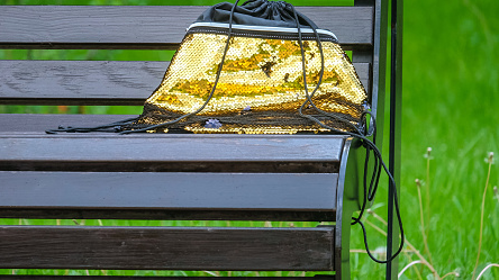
From where the picture was taken, the golden sequin bag is about 1.6 metres away.
